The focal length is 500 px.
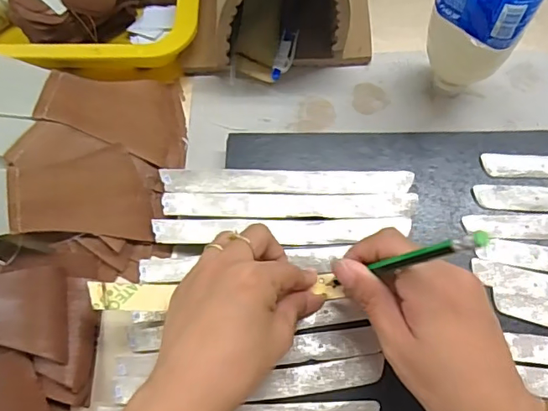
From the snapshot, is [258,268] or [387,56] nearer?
[258,268]

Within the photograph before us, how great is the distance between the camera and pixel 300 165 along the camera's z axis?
15.18 inches

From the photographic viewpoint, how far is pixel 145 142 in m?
0.41

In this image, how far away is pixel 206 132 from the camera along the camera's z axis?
0.42 meters

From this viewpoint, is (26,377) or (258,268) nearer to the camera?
(258,268)

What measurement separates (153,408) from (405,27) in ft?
1.23

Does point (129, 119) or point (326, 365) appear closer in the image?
point (326, 365)

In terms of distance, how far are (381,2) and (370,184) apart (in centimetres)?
19.3

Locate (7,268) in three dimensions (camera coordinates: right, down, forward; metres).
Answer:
(-0.198, 0.047, 0.382)

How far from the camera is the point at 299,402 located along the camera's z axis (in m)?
0.33

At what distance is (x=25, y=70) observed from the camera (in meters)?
0.39

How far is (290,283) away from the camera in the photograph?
31.0 centimetres

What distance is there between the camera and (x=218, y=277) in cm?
28.8

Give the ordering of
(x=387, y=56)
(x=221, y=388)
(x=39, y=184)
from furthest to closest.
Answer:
(x=387, y=56) → (x=39, y=184) → (x=221, y=388)

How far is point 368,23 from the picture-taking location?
1.456 ft

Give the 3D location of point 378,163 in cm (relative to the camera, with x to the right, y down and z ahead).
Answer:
(8.2, -3.3, 38.2)

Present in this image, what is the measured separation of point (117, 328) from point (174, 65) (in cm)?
23.3

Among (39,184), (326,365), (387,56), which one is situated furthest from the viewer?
(387,56)

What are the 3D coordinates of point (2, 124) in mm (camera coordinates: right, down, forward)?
(-201, -60, 380)

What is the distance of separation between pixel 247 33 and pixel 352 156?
0.495 ft

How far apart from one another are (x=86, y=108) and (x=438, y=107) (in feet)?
0.94

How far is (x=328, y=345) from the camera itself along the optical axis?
340 millimetres

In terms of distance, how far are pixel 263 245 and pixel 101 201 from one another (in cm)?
14.2
